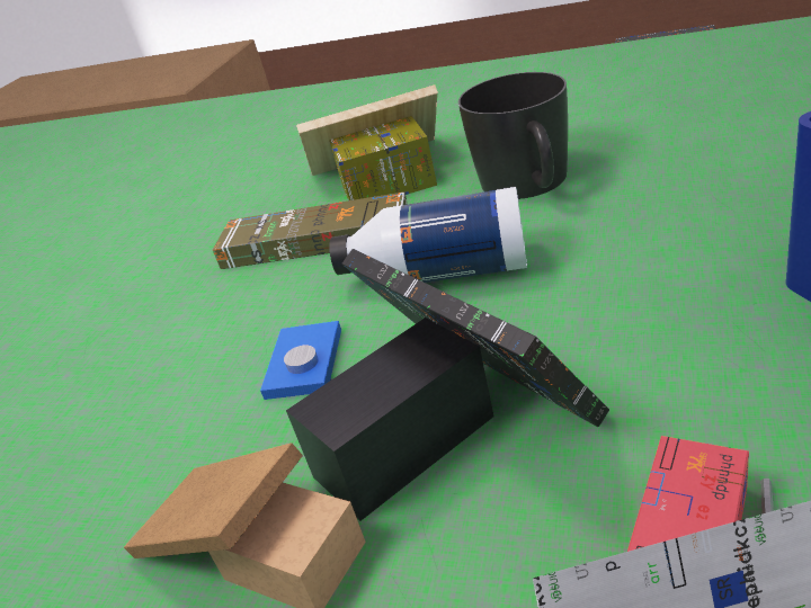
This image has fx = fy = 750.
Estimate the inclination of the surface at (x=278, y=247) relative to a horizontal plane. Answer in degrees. About 90 deg
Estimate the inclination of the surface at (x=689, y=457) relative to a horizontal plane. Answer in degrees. About 0 deg
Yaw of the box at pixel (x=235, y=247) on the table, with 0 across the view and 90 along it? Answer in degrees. About 5 deg
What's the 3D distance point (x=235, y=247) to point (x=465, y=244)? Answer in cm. About 22.7 cm
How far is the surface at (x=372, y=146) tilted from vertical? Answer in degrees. About 89 deg
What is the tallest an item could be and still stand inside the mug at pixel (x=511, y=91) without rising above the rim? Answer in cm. About 7.8 cm
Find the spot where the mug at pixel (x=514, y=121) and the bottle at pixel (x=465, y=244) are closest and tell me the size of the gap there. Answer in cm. About 4.6 cm
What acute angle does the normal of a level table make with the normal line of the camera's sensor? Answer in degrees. About 57 deg
